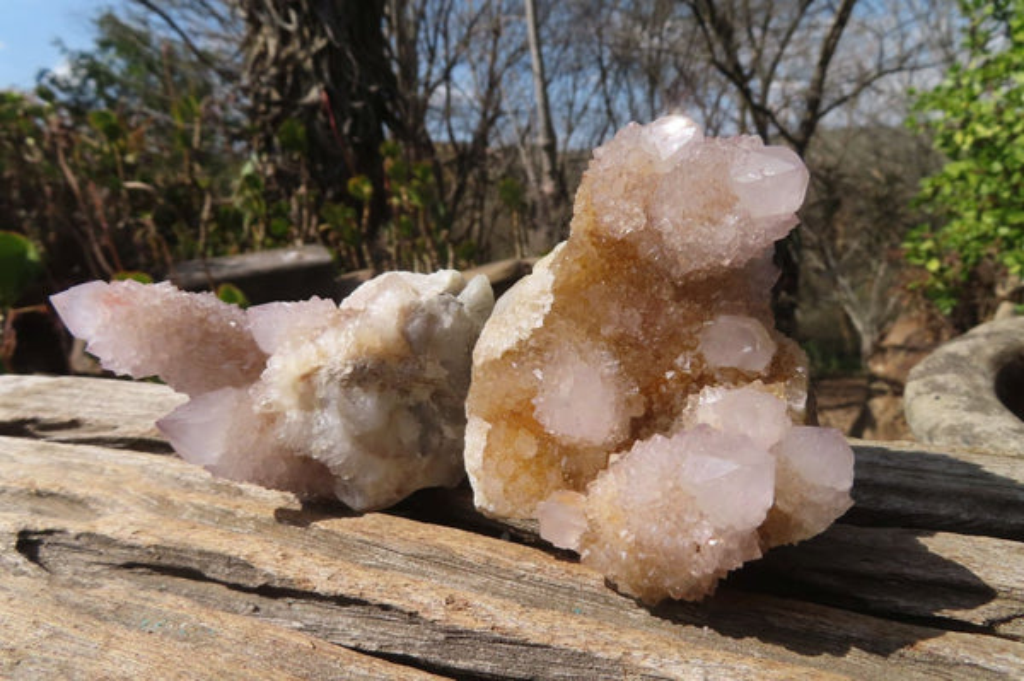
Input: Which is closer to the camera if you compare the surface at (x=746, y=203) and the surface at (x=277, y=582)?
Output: The surface at (x=746, y=203).
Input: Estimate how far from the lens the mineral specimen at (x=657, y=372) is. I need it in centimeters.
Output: 20.4 cm.
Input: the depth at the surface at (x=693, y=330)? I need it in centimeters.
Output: 20.1 cm.
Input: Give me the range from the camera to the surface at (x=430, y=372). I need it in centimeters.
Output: 24.0 cm.
